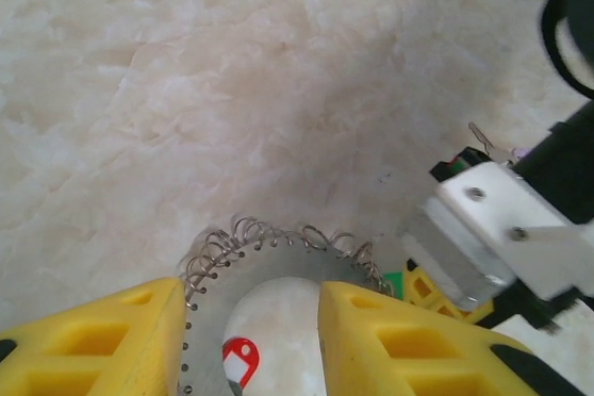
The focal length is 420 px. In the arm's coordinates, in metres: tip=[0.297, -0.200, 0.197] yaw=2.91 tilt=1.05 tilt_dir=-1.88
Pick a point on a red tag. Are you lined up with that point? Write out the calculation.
Red tag: pixel (241, 353)
Spot straight below the gripper: (205, 376)
Error right in the image ≈ 0.022 m
Error up in the image ≈ 0.013 m
Image right, in the arm's axes = (cos(yaw), sin(yaw)) = (cos(2.91), sin(2.91)) = (-0.973, 0.230)
Image up, in the arm's axes = (-sin(yaw), cos(yaw)) = (-0.230, -0.973)
Move = error right × image right + error up × image up = 0.022 × (-0.973, 0.230) + 0.013 × (-0.230, -0.973) = (-0.024, -0.008) m
Goal = tip + move = (0.297, -0.200) + (-0.024, -0.008) = (0.273, -0.208) m
Length of the move = √((-0.024)² + (-0.008)²) = 0.025 m
Lined up (within 0.02 m)? 0.025 ≥ 0.02, so no
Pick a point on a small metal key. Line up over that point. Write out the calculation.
Small metal key: pixel (506, 154)
Spot straight below the gripper: (205, 376)
Error right in the image ≈ 0.250 m
Error up in the image ≈ 0.176 m
Image right, in the arm's axes = (cos(yaw), sin(yaw)) = (cos(2.91), sin(2.91)) = (-0.973, 0.230)
Image up, in the arm's axes = (-sin(yaw), cos(yaw)) = (-0.230, -0.973)
Move = error right × image right + error up × image up = 0.250 × (-0.973, 0.230) + 0.176 × (-0.230, -0.973) = (-0.284, -0.114) m
Goal = tip + move = (0.297, -0.200) + (-0.284, -0.114) = (0.013, -0.314) m
Length of the move = √((-0.284)² + (-0.114)²) = 0.306 m
Lined up already (within 0.02 m)? 0.306 ≥ 0.02, so no
